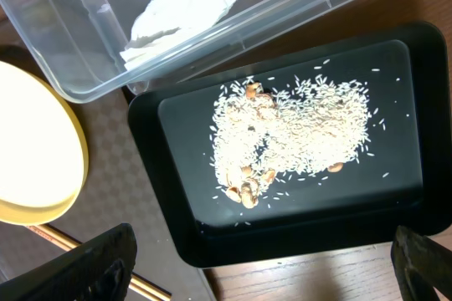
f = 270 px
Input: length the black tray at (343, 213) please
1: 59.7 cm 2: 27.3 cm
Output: 2: 27.3 cm
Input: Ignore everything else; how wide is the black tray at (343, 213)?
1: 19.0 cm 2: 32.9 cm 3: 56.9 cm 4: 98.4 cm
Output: 1: 19.0 cm
